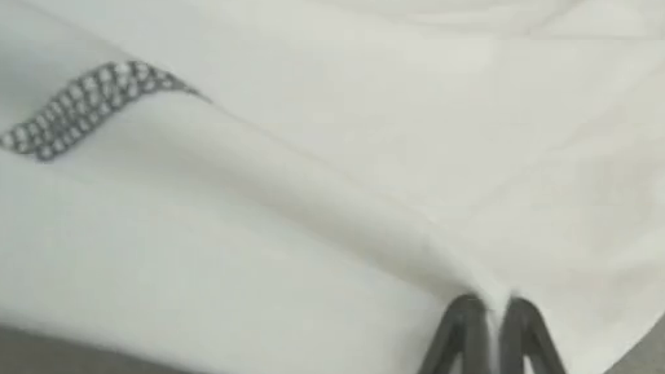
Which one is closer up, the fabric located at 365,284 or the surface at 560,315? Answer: the fabric located at 365,284
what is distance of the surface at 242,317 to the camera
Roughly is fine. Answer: about 115 mm
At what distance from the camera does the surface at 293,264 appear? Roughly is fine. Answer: about 118 mm
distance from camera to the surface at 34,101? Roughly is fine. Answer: about 123 mm
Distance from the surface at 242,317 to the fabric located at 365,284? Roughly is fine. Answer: about 22 mm
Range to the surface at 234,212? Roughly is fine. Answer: about 120 mm
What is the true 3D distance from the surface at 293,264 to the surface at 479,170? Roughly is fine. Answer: about 125 mm
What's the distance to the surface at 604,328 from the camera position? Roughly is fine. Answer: about 185 mm
